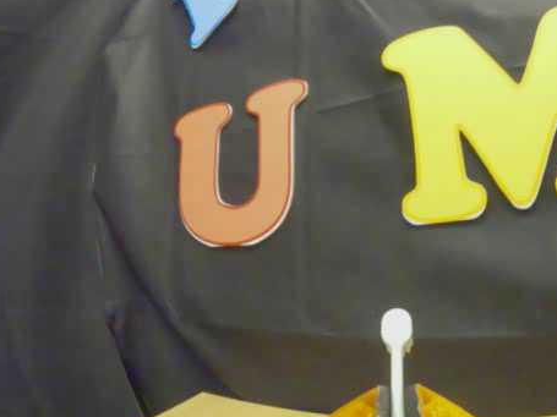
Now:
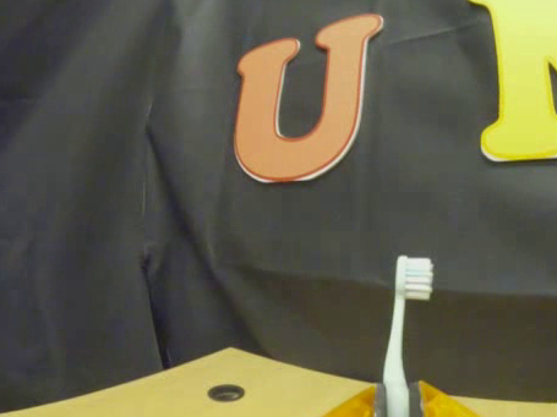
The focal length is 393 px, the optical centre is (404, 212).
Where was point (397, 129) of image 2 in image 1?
[326, 196]
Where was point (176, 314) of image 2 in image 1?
[148, 368]
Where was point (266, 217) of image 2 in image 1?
[217, 277]
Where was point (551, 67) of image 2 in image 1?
[461, 135]
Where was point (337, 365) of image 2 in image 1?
[302, 404]
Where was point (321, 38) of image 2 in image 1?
[251, 104]
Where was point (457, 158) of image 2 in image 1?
[383, 221]
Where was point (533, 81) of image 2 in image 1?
[445, 148]
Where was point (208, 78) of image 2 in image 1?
[148, 142]
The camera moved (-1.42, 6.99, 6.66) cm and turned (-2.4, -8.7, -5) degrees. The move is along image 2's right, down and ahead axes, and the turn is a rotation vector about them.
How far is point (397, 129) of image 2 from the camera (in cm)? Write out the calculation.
In image 1: (326, 196)
Lens distortion: too large to triangulate
Depth ≈ 52.3 cm
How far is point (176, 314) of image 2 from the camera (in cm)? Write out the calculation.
In image 1: (148, 368)
Lens distortion: too large to triangulate
Depth ≈ 74.9 cm
